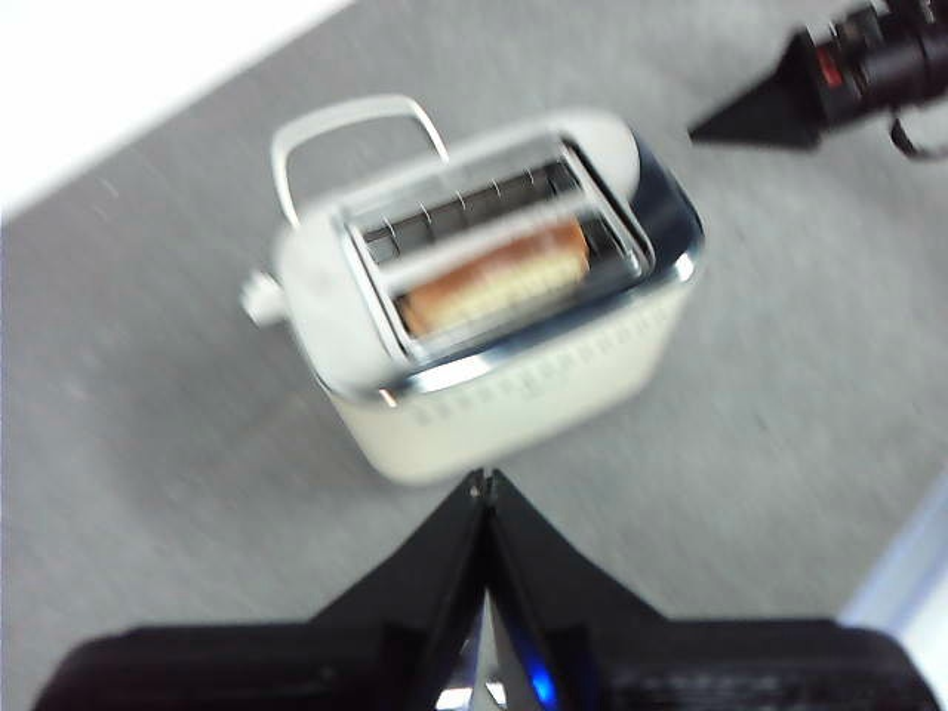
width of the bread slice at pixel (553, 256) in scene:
3.4cm
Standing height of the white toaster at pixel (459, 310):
20.6cm
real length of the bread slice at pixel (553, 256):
11.3cm
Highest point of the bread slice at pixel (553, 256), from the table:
20.9cm
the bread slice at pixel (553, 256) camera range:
37.9cm
